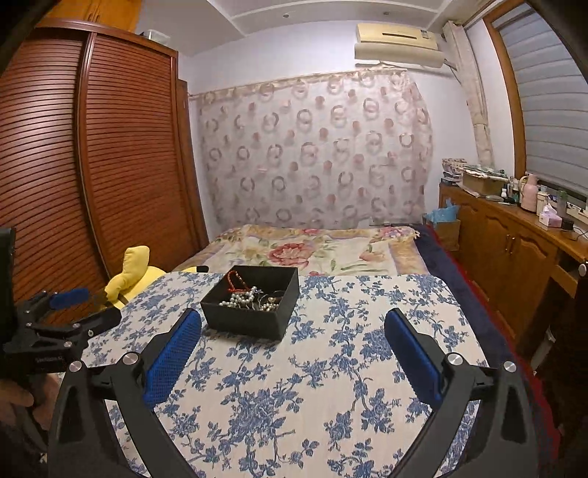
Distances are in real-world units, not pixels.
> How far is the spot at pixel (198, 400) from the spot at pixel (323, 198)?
about 2.097 metres
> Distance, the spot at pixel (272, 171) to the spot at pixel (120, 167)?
about 1.526 metres
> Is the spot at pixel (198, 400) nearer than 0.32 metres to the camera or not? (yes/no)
yes
